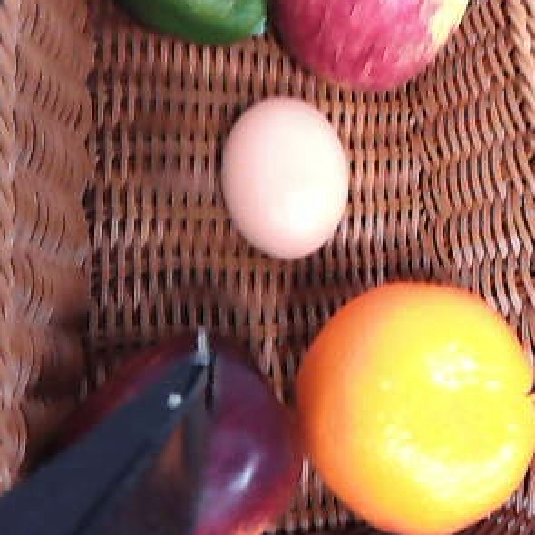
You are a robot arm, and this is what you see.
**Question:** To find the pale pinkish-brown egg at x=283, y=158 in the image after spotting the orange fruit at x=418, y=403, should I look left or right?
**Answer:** left

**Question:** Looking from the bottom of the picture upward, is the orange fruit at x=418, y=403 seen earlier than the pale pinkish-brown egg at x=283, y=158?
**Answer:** yes

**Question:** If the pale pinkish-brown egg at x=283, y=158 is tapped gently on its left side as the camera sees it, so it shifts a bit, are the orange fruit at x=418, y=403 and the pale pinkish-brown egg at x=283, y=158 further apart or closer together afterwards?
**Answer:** closer together

